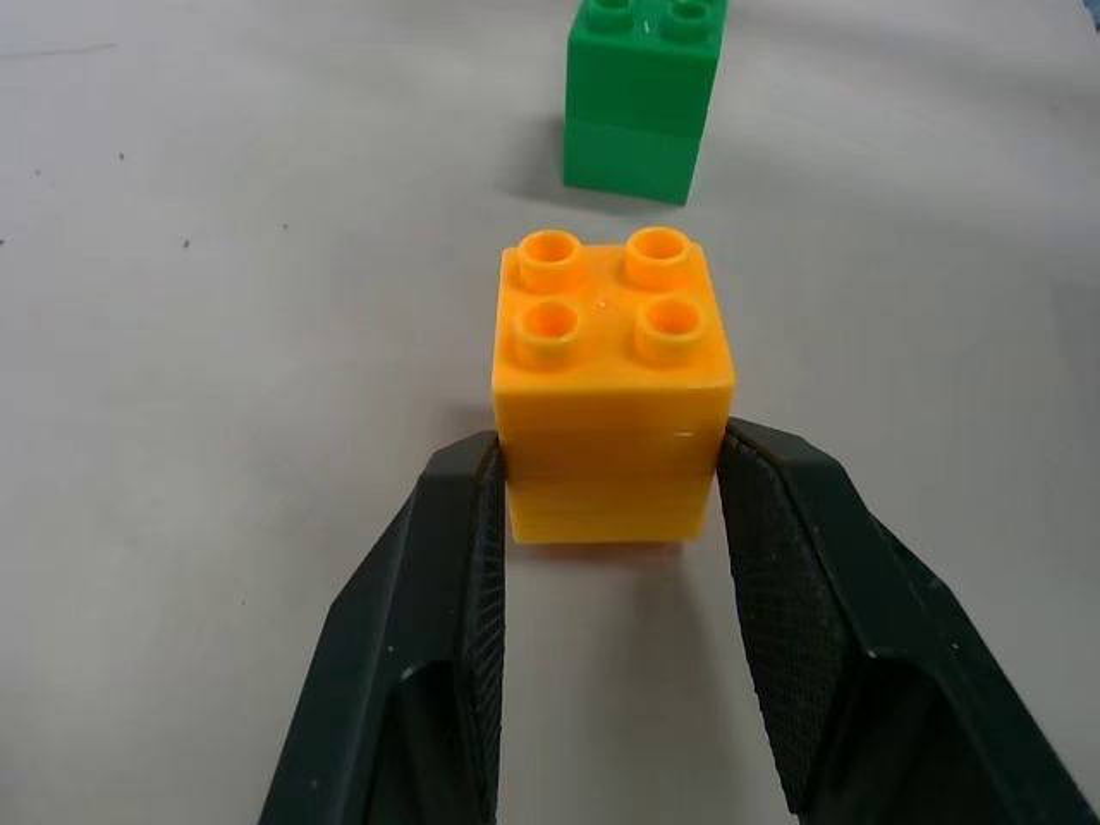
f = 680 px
The width across the yellow-orange cube seen at [611, 372] works out to 3.0 cm.
Comparing the yellow-orange cube seen at [611, 372] and the green cube seen at [640, 97], the more distant object is the green cube.
The length of the yellow-orange cube seen at [611, 372] is about 4.6 cm.
